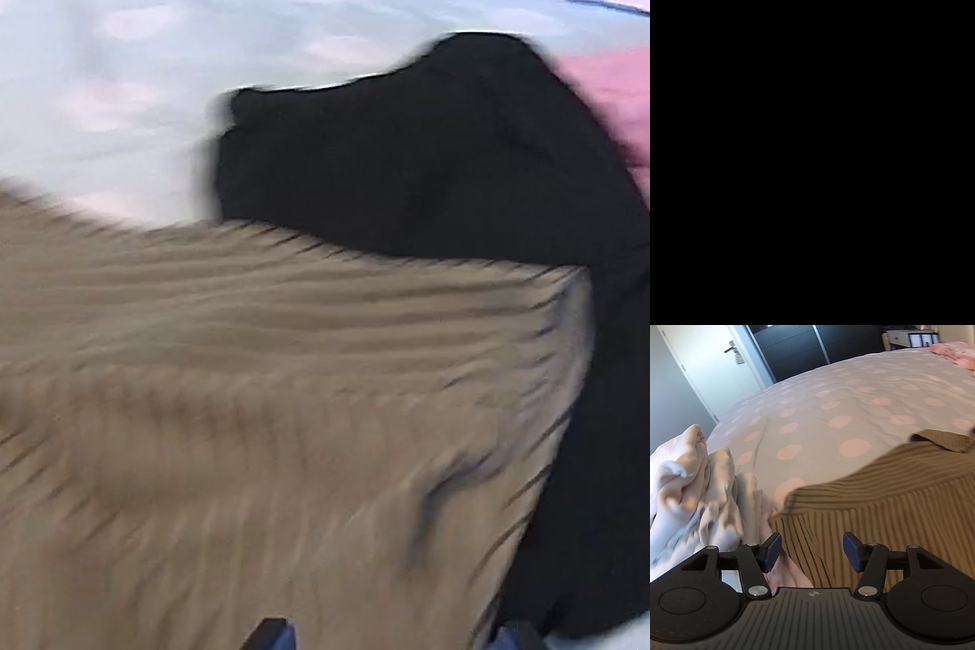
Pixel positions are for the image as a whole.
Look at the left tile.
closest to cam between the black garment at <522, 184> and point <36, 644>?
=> Point <36, 644>.
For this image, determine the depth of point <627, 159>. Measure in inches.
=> 16.6 inches.
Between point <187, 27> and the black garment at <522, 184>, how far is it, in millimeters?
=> 336 millimeters.
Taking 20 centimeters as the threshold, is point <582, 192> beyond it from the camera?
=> Yes.
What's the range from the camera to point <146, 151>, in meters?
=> 0.463 meters.
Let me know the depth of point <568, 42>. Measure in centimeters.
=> 61.5 centimeters.
